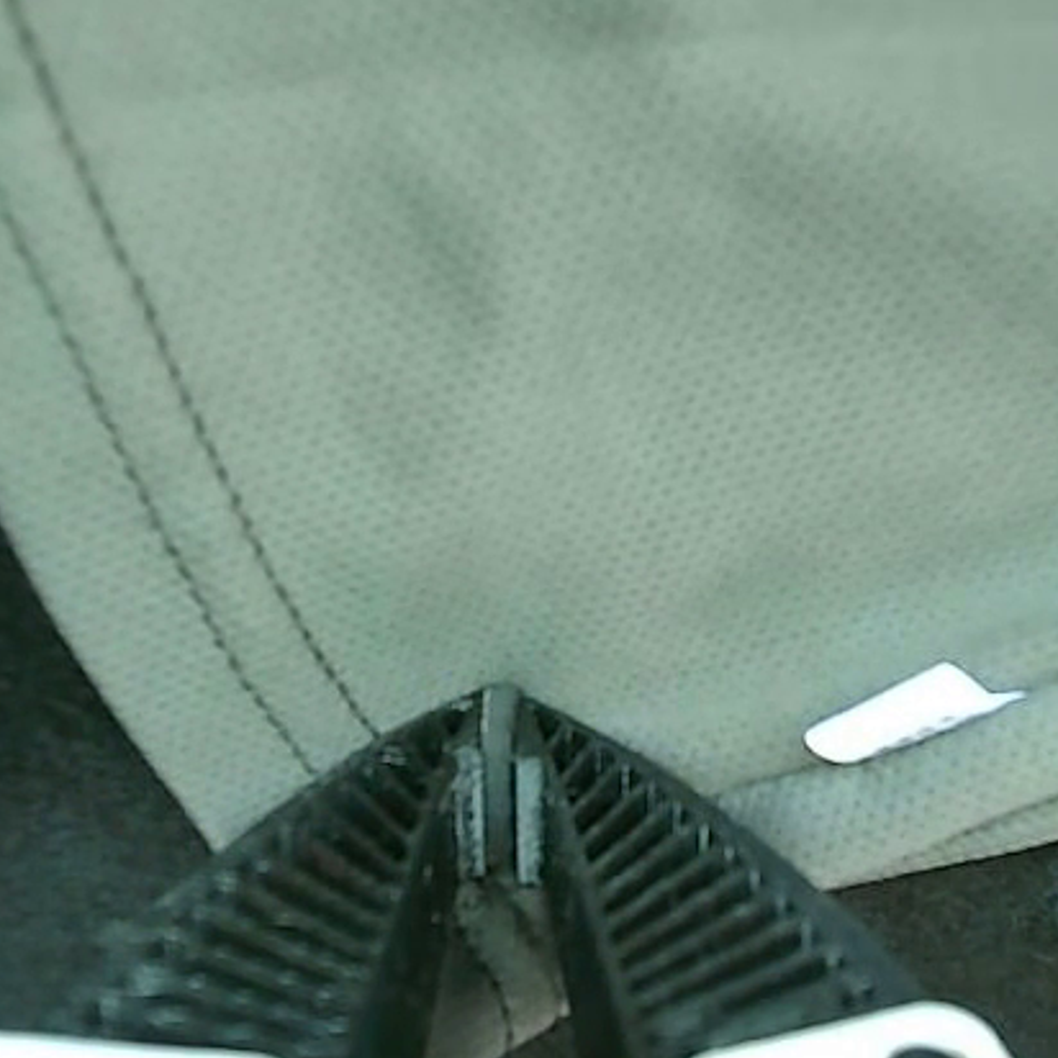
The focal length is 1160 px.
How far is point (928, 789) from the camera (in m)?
0.148
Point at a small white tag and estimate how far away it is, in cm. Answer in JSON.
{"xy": [905, 707], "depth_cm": 14.9}
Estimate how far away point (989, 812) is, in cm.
14.8
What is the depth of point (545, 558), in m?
0.141
